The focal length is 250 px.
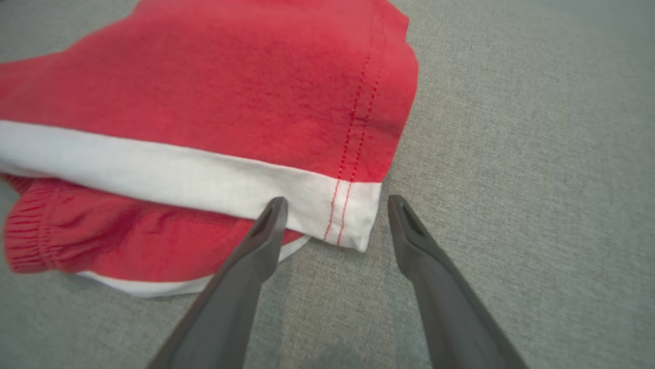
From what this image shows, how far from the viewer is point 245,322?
6.9cm

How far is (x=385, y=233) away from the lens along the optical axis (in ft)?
0.392

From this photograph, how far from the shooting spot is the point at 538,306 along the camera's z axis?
0.106m

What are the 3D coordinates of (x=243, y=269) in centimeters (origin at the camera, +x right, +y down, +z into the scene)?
(-2.3, 2.5, 7.1)

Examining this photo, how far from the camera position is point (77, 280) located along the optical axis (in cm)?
11.6

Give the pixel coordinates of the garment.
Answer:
(245, 93)

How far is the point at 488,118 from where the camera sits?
0.153 meters

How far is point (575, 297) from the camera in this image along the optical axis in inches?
4.22

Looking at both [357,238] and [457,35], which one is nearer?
[357,238]

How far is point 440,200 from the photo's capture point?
12.7cm

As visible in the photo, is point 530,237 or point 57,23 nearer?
point 530,237

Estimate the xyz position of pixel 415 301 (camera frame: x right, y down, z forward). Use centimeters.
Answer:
(3.9, 5.1, 10.7)

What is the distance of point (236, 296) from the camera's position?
0.215 ft

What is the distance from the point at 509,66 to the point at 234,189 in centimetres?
20.9

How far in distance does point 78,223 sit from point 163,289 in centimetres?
4.2

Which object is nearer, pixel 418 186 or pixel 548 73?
pixel 418 186

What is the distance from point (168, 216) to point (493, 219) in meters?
0.152

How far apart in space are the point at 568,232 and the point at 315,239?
126 mm
